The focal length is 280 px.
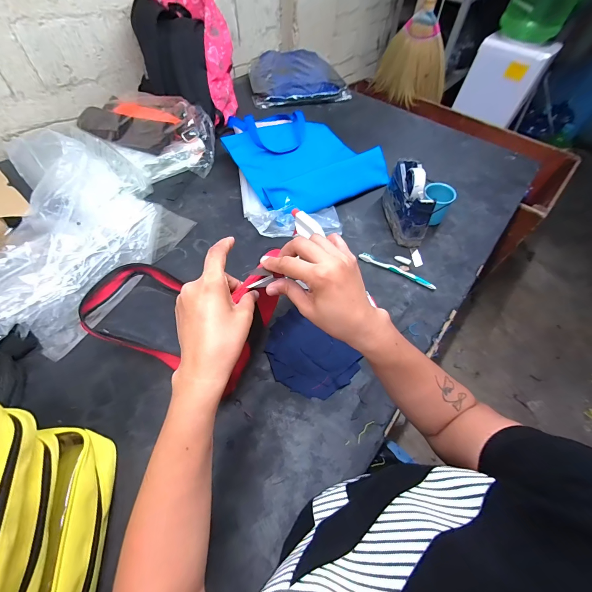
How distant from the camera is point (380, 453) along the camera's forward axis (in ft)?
1.653

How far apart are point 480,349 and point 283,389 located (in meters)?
1.379

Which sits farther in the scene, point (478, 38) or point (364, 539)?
point (478, 38)

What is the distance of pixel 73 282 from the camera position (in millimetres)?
566

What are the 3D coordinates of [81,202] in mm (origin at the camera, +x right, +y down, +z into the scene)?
(-518, -227, 668)

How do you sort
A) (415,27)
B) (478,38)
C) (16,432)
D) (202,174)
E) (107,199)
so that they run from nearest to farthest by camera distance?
(16,432), (107,199), (202,174), (415,27), (478,38)

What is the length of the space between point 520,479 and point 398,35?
201.0 centimetres

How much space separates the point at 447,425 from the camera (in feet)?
1.066

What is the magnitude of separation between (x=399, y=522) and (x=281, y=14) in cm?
169.1

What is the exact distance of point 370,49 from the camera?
1.804 meters

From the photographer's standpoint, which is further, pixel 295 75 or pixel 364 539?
pixel 295 75

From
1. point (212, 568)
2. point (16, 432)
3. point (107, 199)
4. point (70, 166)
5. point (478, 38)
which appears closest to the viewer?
point (16, 432)

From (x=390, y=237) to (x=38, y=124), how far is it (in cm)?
109.1

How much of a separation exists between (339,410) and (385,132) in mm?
1082

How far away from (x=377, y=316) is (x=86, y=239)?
64.8cm

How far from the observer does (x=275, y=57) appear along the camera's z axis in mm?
1202

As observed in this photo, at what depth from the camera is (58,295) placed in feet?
1.781

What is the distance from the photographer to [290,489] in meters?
0.399

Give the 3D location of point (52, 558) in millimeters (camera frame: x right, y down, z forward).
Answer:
(-263, 285, 299)

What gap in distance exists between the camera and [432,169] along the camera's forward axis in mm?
962

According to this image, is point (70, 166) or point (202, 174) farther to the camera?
point (202, 174)

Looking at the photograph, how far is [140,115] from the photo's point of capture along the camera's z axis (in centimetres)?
77.9

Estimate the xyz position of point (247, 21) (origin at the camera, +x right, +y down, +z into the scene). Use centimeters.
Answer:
(-19.6, -110.6, 111.2)
